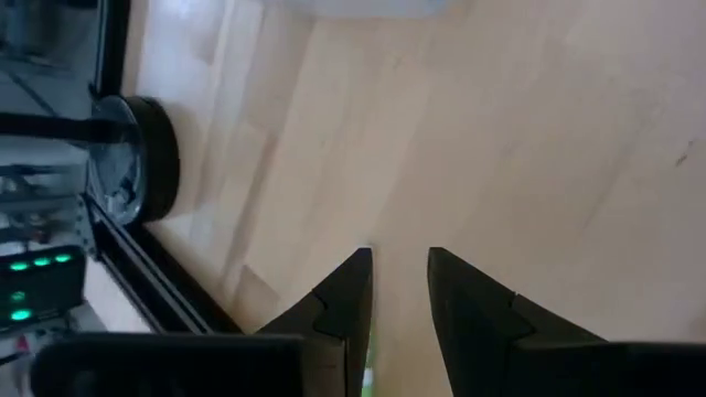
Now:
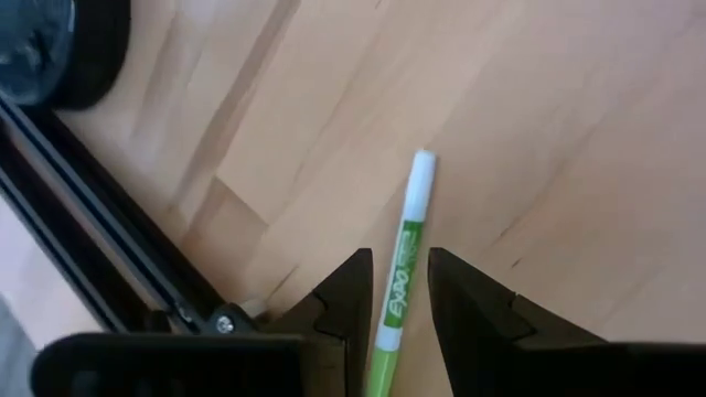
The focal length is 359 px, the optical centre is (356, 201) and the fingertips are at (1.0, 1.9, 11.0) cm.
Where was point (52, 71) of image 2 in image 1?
[136, 200]
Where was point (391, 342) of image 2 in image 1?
[367, 378]
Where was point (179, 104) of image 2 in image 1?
[217, 206]
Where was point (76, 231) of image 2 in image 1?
[162, 305]
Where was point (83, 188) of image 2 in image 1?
[160, 274]
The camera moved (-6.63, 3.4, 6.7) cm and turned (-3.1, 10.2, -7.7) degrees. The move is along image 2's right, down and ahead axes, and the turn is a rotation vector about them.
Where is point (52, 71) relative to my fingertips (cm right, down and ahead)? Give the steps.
Same point in image 1: (136, 200)
Lens distortion: small
With the camera's turn undone = (136, 200) rotated by (3.1, -10.2, 7.7) degrees = (39, 141)
Disparity in y = 141 − 71 = 70 px
Pixels from centre = 141 − 201 = -60 px
Depth = (focal length × move down − pixels from centre × move ahead) ÷ disparity = (359 × 3.4 − (-60) × 6.7) ÷ 70 = (1220.6 − (-402)) ÷ 70 = 1622.6 ÷ 70 = 23.2 cm
Right of the camera ≈ -19.9 cm
Down from the camera ≈ -8.5 cm
Offset = (right, down, depth) − fingertips = (-19.9, -8.5, 23.2) − (1.0, 1.9, 11.0) = (-20.9, -10.4, 12.2) cm
Between the fingers? no
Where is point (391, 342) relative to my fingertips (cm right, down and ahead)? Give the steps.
Same point in image 1: (367, 378)
Lens distortion: small
With the camera's turn undone = (367, 378) rotated by (3.1, -10.2, 7.7) degrees = (281, 353)
Disparity in x = 281 − 391 = -110 px
Pixels from centre = 281 − 356 = -75 px
Depth = (focal length × move right − pixels from centre × move ahead) ÷ disparity = (359 × (-6.63) − (-75) × 6.7) ÷ (-110) = (-2380.17 − (-502.5)) ÷ (-110) = -1877.67 ÷ (-110) = 17.1 cm
Right of the camera = (x − centre x) × depth ÷ focal length = (391 − 356) × 17.1 ÷ 359 = 1.7 cm
Down from the camera = (y − centre y) × depth ÷ focal length = (342 − 201) × 17.1 ÷ 359 = 6.7 cm
Offset = (right, down, depth) − fingertips = (1.7, 6.7, 17.1) − (1.0, 1.9, 11.0) = (0.7, 4.8, 6.1) cm
Between the fingers? no
